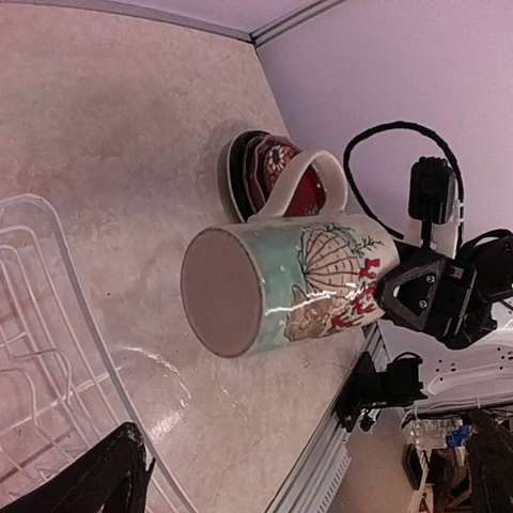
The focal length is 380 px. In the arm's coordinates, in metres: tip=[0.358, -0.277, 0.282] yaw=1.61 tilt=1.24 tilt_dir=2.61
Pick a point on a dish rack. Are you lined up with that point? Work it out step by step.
Dish rack: pixel (41, 392)
Going straight down, the gripper lands at: (16, 409)
Error right in the picture: about 0.021 m
Error up in the picture: about 0.019 m
Picture right, in the arm's axes = (cos(yaw), sin(yaw)) = (cos(1.61), sin(1.61)) = (-0.039, 0.999)
Picture up, in the arm's axes = (-sin(yaw), cos(yaw)) = (-0.999, -0.039)
Move = error right * picture right + error up * picture up = 0.021 * (-0.039, 0.999) + 0.019 * (-0.999, -0.039) = (-0.020, 0.020) m
Target = tip + move = (0.358, -0.277) + (-0.020, 0.020) = (0.338, -0.257) m
Length of the move = sqrt((-0.020)^2 + 0.020^2) = 0.028 m
Lined up (within 0.02 m)? 0.028 >= 0.02, so no
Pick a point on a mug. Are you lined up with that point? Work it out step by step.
Mug: pixel (271, 282)
Going straight down, the gripper lands at: (16, 409)
Error right in the picture: about 0.048 m
Error up in the picture: about 0.077 m
Picture right, in the arm's axes = (cos(yaw), sin(yaw)) = (cos(1.61), sin(1.61)) = (-0.039, 0.999)
Picture up, in the arm's axes = (-sin(yaw), cos(yaw)) = (-0.999, -0.039)
Move = error right * picture right + error up * picture up = 0.048 * (-0.039, 0.999) + 0.077 * (-0.999, -0.039) = (-0.079, 0.045) m
Target = tip + move = (0.358, -0.277) + (-0.079, 0.045) = (0.279, -0.232) m
Length of the move = sqrt((-0.079)^2 + 0.045^2) = 0.091 m
Lined up (within 0.02 m)? 0.091 >= 0.02, so no
